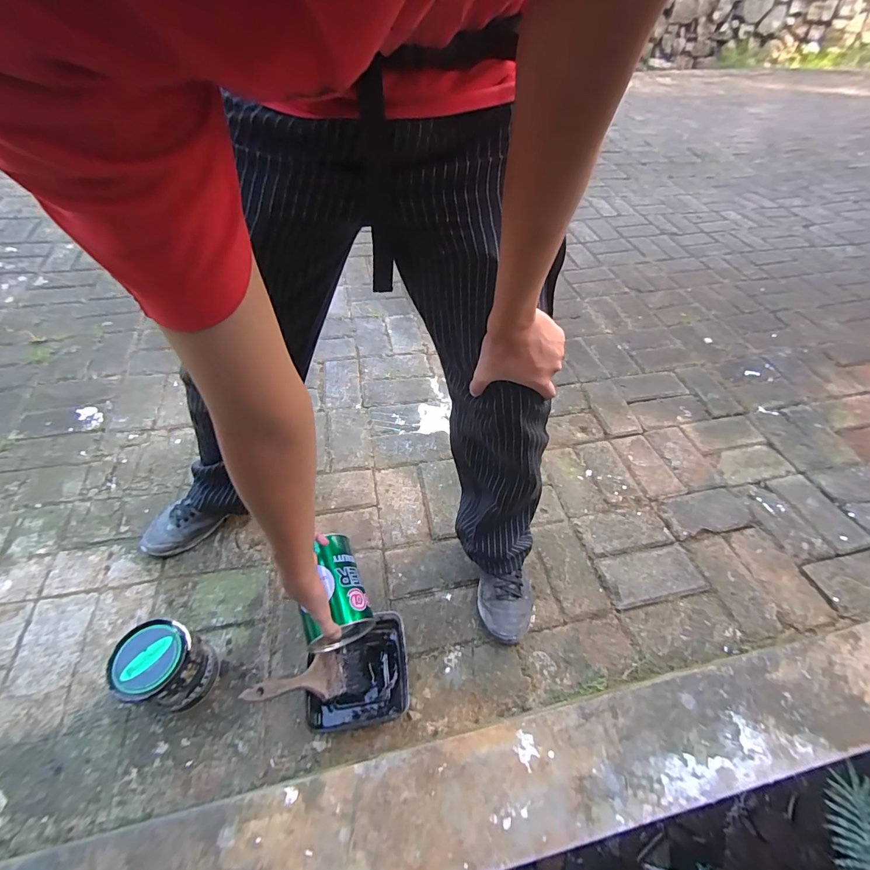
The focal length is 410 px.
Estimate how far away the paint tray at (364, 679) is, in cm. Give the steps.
Opposite edges: (376, 614), (375, 725)
Actual span across the view ≈ 18.7 cm
Span in pixels = √((376 − 375)² + (725 − 614)²) = 111 px
Distance from the camera = focal length × actual span ÷ span in pixels = 410 × 18.7 ÷ 111 = 69.1 cm
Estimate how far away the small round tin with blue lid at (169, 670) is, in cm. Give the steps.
Opposite edges: (106, 665), (219, 665)
Actual span across the view ≈ 17.6 cm
Span in pixels = 219 − 106 = 113 px
Distance from the camera = focal length × actual span ÷ span in pixels = 410 × 17.6 ÷ 113 = 63.9 cm
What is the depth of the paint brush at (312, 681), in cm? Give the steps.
Opposite edges: (239, 695), (345, 681)
Actual span across the view ≈ 16.3 cm
Span in pixels = √((345 − 239)² + (695 − 681)²) = 107 px
Distance from the camera = focal length × actual span ÷ span in pixels = 410 × 16.3 ÷ 107 = 62.5 cm
